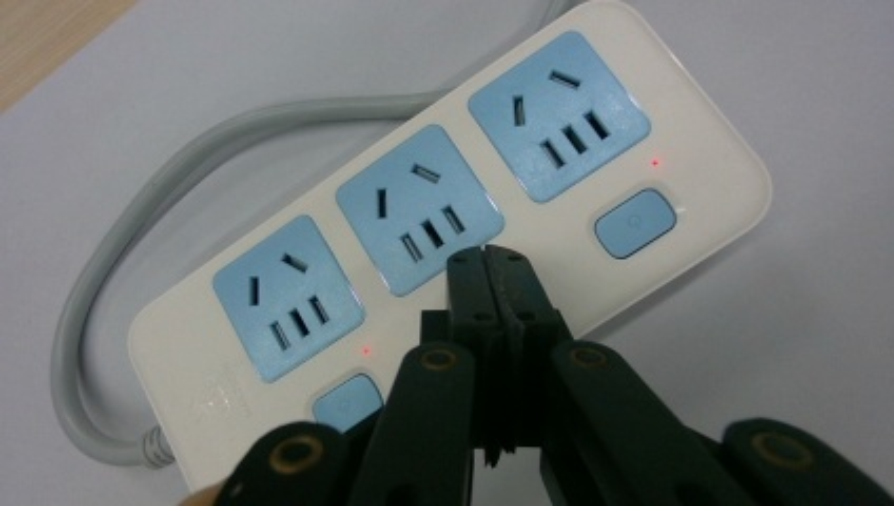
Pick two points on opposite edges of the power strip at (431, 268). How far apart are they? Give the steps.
Physical span ~ 16.4 cm
Opposite edges: (169, 439), (701, 93)
Apparent span = sqrt((701 - 169)**2 + (439 - 93)**2) = 635 px
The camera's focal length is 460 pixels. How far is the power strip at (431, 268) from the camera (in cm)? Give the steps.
Distance from the camera = focal length * physical span / apparent span = 460 * 16.4 / 635 = 11.9 cm
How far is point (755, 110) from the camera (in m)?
0.137
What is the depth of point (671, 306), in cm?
13.3
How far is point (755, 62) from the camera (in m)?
0.139
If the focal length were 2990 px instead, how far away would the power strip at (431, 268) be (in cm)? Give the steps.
Distance from the camera = focal length * physical span / apparent span = 2990 * 16.4 / 635 = 77.2 cm
